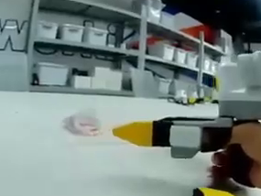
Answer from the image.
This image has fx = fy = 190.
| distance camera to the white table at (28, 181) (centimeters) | 16.3 |
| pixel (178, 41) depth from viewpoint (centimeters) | 394.0 |
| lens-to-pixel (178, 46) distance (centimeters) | 406.7 |
